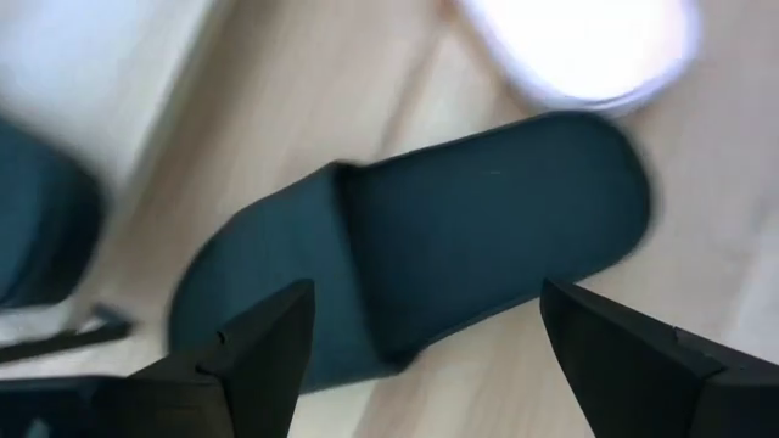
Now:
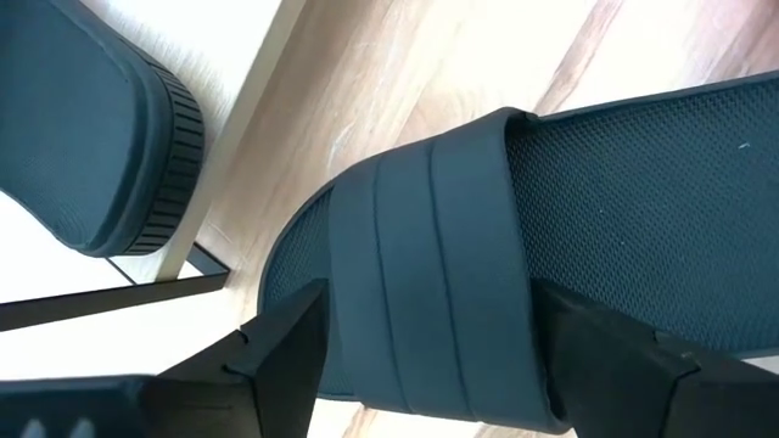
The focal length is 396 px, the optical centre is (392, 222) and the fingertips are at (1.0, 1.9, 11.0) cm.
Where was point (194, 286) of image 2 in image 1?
[97, 336]
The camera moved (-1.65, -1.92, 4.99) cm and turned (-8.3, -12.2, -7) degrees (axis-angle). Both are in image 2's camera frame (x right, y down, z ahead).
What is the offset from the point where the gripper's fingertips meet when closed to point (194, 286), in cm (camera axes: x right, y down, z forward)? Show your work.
In image 1: (97, 336)
Lens distortion: small
With the camera's turn undone = (97, 336) rotated by (8.3, 12.2, 7) degrees = (210, 240)
Shift in y = 240 − 286 = -46 px
Pixels from centre = 240 − 222 = 18 px
Depth = (focal length × move down − pixels from centre × move ahead) ÷ shift = (396 × (-1.92) − 18 × 4.99) ÷ (-46) = (-760.32 − 89.82) ÷ (-46) = -850.14 ÷ (-46) = 18.5 cm
Right of the camera ≈ -9.4 cm
Down from the camera ≈ 3.0 cm
From the fingertips = (right, down, depth) − fingertips = (-9.4, 3.0, 18.5) − (1.0, 1.9, 11.0) = (-10.4, 1.1, 7.5) cm
Between the fingers? no
